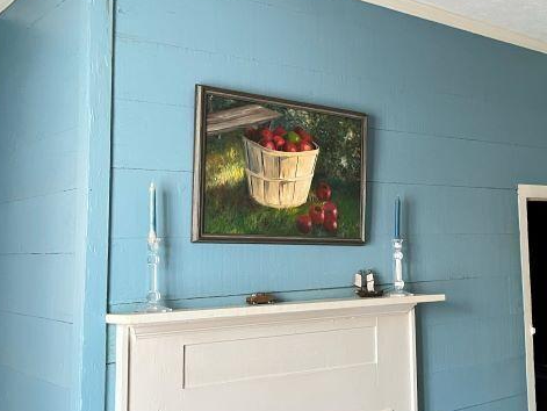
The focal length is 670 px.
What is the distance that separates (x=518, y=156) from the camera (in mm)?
3110

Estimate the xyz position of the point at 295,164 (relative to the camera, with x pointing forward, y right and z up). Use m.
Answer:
(2.31, 0.08, 0.14)

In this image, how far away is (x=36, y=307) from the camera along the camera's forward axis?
2.21 metres

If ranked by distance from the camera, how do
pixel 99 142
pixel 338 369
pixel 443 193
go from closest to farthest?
1. pixel 99 142
2. pixel 338 369
3. pixel 443 193

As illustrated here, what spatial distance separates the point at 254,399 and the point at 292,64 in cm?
114

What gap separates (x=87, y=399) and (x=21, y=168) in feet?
2.97

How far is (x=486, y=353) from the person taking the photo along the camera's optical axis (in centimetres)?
288

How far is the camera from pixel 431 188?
9.04 ft

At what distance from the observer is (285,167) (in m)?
2.29

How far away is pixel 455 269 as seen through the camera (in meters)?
2.82

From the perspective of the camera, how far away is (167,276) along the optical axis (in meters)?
2.06

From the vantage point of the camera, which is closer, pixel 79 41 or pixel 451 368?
pixel 79 41

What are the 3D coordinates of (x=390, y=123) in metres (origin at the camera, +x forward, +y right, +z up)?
(2.64, 0.46, 0.32)

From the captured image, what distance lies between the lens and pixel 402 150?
105 inches

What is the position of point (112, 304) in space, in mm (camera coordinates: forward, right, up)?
(1959, -460, -283)

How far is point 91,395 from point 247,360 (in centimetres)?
49

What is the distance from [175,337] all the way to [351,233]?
0.79 m

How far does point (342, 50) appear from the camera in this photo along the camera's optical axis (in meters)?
2.51

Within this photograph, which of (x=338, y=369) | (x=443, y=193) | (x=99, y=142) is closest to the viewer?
(x=99, y=142)

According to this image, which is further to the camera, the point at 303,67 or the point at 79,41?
the point at 303,67

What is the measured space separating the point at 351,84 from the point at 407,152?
0.38 metres

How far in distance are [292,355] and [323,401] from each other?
0.22 meters

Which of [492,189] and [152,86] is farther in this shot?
[492,189]
